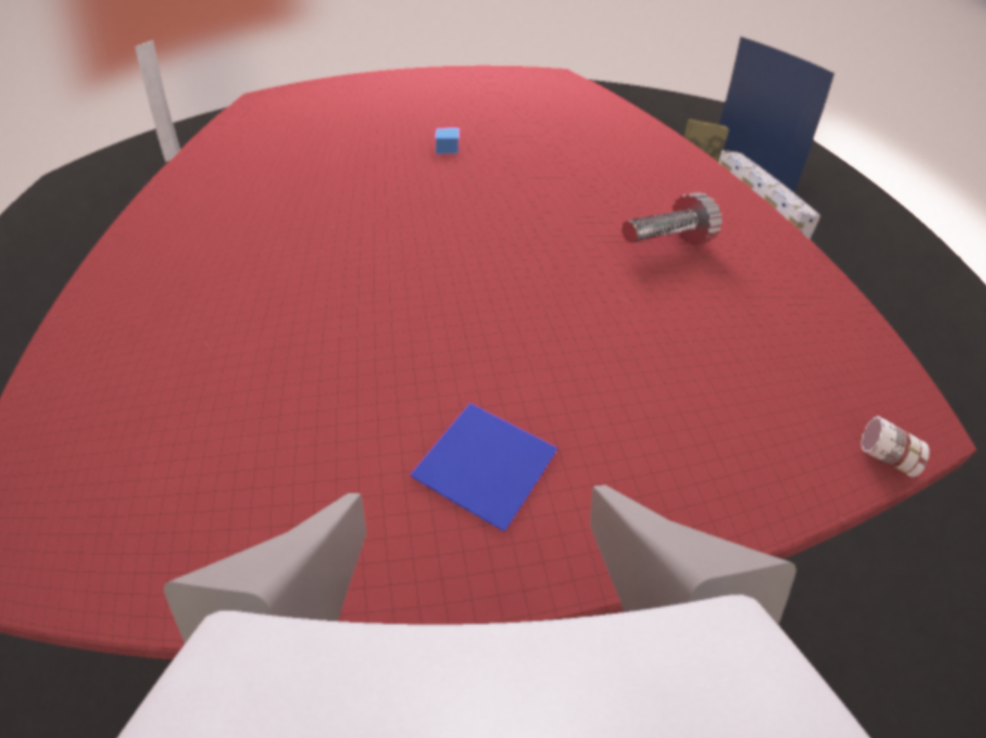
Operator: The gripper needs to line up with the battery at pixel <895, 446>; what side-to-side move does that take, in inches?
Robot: right: 11 in
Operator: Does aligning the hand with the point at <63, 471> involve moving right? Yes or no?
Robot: no
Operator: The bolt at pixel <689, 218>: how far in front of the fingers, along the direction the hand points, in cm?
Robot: 24 cm
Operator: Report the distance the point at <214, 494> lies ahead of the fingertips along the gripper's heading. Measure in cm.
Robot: 6 cm
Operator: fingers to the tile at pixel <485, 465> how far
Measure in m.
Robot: 0.07 m
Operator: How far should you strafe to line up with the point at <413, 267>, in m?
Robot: left: 0.05 m
